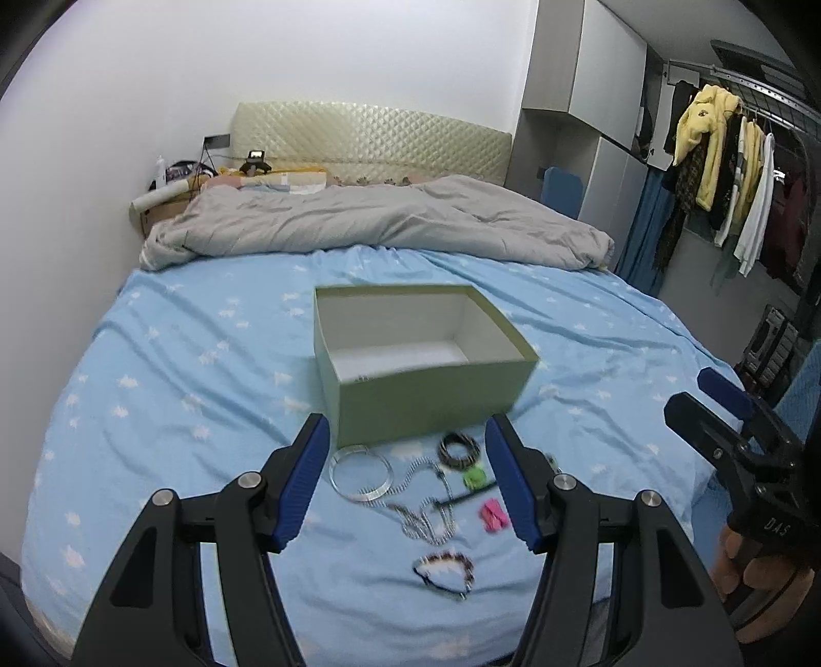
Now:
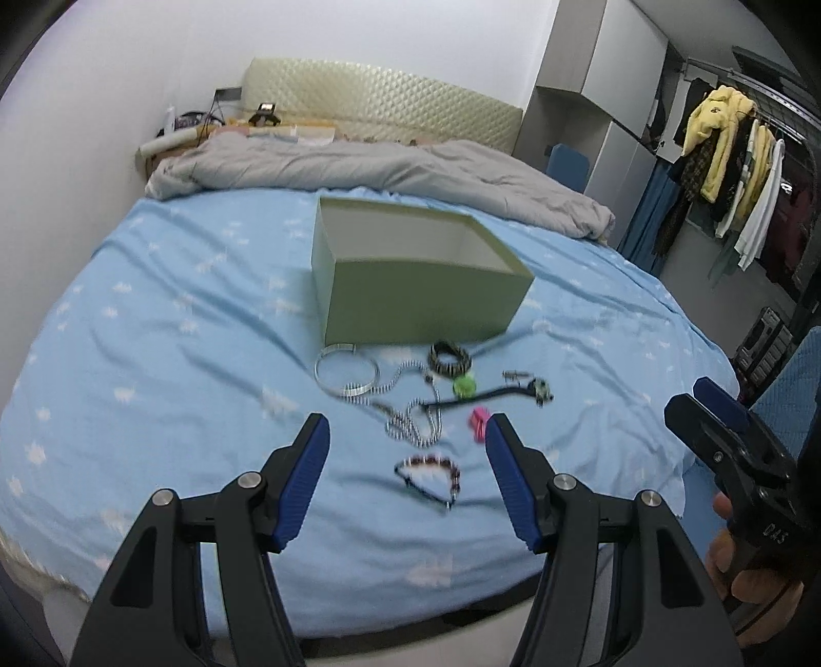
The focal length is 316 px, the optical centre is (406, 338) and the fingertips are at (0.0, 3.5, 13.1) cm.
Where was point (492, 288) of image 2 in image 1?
[499, 375]
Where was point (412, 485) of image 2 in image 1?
[430, 582]
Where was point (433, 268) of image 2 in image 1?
[438, 371]
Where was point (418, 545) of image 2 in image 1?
[438, 629]
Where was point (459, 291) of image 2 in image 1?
[466, 386]
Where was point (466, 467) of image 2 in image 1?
[478, 558]
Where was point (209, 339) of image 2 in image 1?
[222, 447]
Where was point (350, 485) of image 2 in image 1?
[374, 586]
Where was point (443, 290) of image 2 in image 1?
[449, 388]
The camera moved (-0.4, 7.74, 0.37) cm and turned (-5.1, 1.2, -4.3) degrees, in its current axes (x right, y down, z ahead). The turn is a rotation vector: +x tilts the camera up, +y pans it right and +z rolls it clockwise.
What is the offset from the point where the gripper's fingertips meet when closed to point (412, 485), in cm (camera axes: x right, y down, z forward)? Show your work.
In image 1: (430, 582)
Lens distortion: too large to triangulate
Estimated depth ≈ 22.8 cm
Right of the camera ≈ 0.5 cm
Down from the camera ≈ 11.5 cm
Offset = (right, down, depth) - fingertips = (0.5, 11.5, 22.8) - (0.0, 3.5, 13.1) = (0.5, 8.0, 9.7) cm
Would closing now pinch that exact spot? no
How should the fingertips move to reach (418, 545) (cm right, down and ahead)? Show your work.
In image 1: (438, 629)
Lens distortion: too large to triangulate
Estimated depth ≈ 19.8 cm
Right of the camera ≈ 0.9 cm
Down from the camera ≈ 15.4 cm
Offset = (right, down, depth) - fingertips = (0.9, 15.4, 19.8) - (0.0, 3.5, 13.1) = (0.9, 11.9, 6.7) cm
Would closing now pinch that exact spot? no
